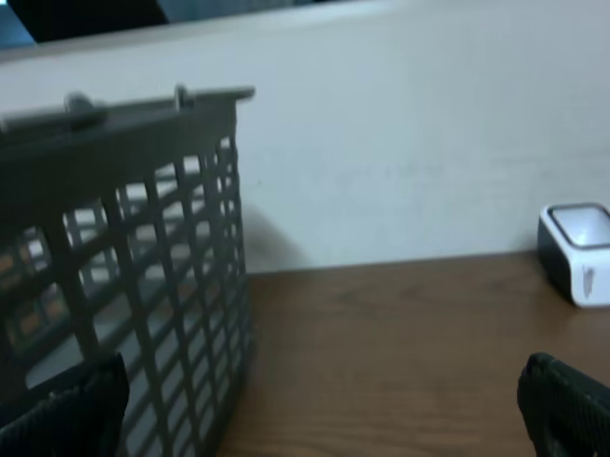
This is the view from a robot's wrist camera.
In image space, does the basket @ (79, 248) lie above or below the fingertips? above
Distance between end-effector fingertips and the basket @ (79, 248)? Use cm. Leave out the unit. 12.7
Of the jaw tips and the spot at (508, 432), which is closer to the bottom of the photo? the spot at (508, 432)
